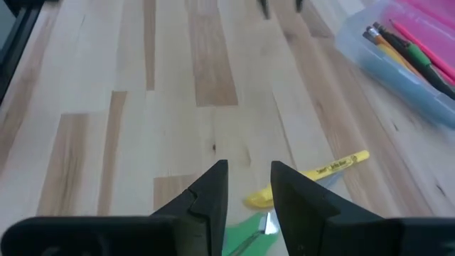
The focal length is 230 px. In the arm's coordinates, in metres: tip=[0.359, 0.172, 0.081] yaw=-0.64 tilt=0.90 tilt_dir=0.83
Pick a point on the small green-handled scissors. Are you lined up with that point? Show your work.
Small green-handled scissors: pixel (249, 235)
Where the gripper would land, going straight down: (225, 211)
Offset right in the picture ≈ 0.018 m
Offset up in the picture ≈ -0.019 m
Picture right, in the arm's axes = (cos(yaw), sin(yaw)) = (cos(-0.64), sin(-0.64)) = (0.802, -0.597)
Picture up, in the arm's axes = (-sin(yaw), cos(yaw)) = (0.597, 0.802)
Move = offset right × picture right + offset up × picture up = 0.018 × (0.802, -0.597) + (-0.019) × (0.597, 0.802) = (0.003, -0.026) m
Target = tip + move = (0.359, 0.172) + (0.003, -0.026) = (0.362, 0.146) m
Length of the move = √(0.003² + (-0.026)²) = 0.026 m
Lined up (within 0.02 m)? 0.026 ≥ 0.02, so no
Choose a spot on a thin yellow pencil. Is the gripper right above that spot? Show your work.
Thin yellow pencil: pixel (334, 168)
Where the gripper would land, going straight down: (225, 211)
Offset right in the picture ≈ 0.106 m
Offset up in the picture ≈ 0.042 m
Picture right, in the arm's axes = (cos(yaw), sin(yaw)) = (cos(-0.64), sin(-0.64)) = (0.802, -0.597)
Picture up, in the arm's axes = (-sin(yaw), cos(yaw)) = (0.597, 0.802)
Move = offset right × picture right + offset up × picture up = 0.106 × (0.802, -0.597) + 0.042 × (0.597, 0.802) = (0.110, -0.030) m
Target = tip + move = (0.359, 0.172) + (0.110, -0.030) = (0.469, 0.142) m
Length of the move = √(0.110² + (-0.030)²) = 0.114 m
Lined up (within 0.02 m)? 0.114 ≥ 0.02, so no
